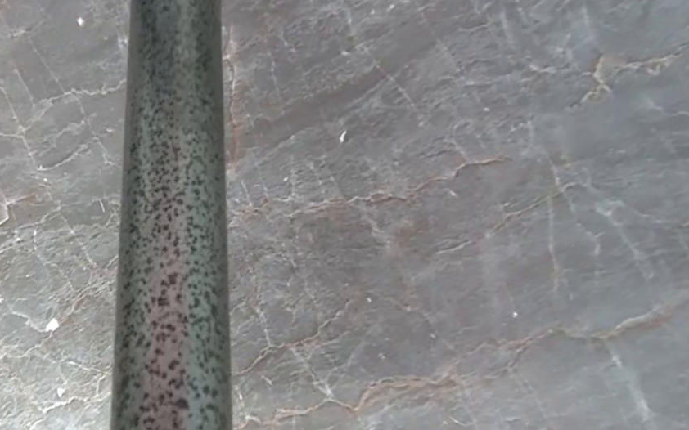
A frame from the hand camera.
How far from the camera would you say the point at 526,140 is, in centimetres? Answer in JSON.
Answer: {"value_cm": 19.8}
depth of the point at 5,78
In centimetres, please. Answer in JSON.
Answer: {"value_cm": 16.5}
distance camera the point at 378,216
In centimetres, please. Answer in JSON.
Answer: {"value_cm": 18.7}
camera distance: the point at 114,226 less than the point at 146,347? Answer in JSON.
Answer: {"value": false}
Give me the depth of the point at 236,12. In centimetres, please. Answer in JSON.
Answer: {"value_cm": 18.3}
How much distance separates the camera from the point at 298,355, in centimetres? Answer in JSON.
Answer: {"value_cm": 17.9}
